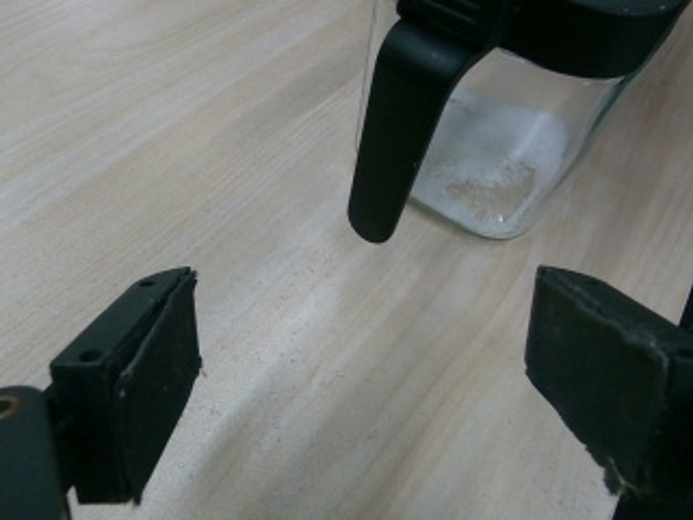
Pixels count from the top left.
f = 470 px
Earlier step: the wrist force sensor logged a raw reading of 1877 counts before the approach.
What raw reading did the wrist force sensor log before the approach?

It logged a raw reading of 1877 counts.

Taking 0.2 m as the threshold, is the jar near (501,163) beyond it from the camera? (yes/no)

No

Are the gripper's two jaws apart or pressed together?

Apart

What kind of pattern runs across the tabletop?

It has a pale wood-grain pattern with long streaks.

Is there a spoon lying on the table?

No, there isn't.

